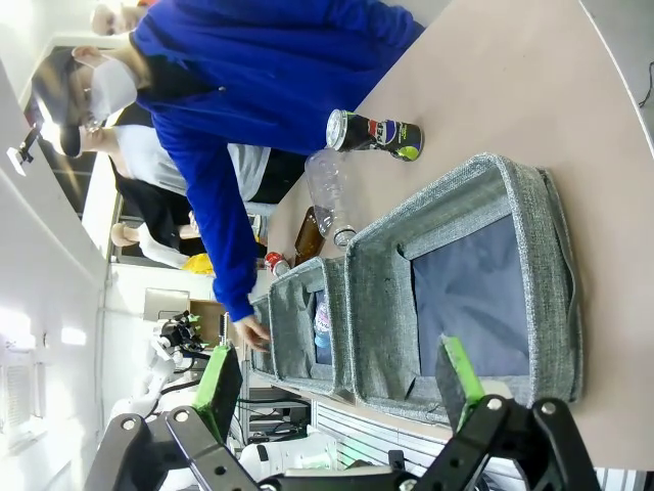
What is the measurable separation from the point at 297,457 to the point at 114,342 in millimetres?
5278

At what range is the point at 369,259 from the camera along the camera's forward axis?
512 millimetres

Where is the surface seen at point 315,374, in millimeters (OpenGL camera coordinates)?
(-27, -258, -757)

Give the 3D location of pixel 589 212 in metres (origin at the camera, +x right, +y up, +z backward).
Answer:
(0.228, 0.036, -0.266)

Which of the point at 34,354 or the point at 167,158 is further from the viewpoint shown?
the point at 34,354

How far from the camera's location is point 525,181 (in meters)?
0.266

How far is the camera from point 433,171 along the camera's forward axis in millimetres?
483

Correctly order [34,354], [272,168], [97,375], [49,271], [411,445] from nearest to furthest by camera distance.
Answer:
[411,445] < [272,168] < [34,354] < [49,271] < [97,375]

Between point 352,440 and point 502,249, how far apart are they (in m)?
0.750

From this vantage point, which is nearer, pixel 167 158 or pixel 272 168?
pixel 167 158

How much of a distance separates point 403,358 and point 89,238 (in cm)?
500.7

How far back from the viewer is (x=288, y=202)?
3.721ft

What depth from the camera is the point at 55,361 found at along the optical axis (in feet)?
10.045

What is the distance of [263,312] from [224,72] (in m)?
0.680

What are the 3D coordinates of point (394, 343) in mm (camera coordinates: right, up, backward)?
(93, -125, -497)

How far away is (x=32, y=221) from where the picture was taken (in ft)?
8.188

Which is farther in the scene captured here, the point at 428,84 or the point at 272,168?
the point at 272,168

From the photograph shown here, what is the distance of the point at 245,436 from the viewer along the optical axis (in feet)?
7.266

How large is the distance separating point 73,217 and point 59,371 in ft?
5.764

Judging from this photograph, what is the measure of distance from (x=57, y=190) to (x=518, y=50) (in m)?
3.968

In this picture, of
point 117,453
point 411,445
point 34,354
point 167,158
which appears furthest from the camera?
point 34,354

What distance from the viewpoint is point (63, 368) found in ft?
10.785

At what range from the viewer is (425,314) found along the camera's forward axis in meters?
0.465
